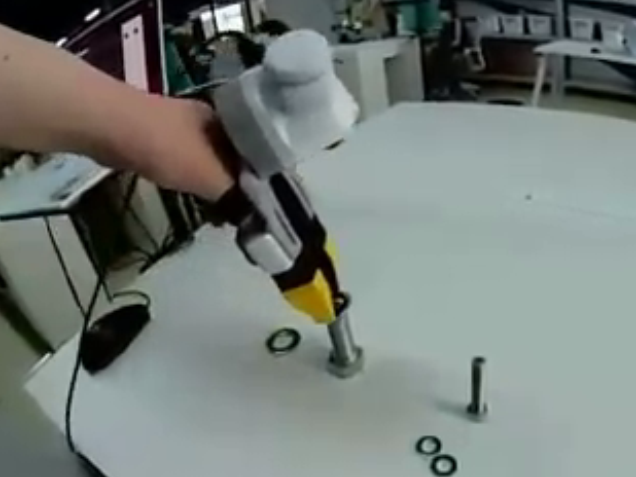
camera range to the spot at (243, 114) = 24 cm
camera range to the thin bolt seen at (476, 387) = 28 cm
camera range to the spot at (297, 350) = 41 cm
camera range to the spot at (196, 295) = 54 cm
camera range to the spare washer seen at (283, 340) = 43 cm
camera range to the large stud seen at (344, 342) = 35 cm
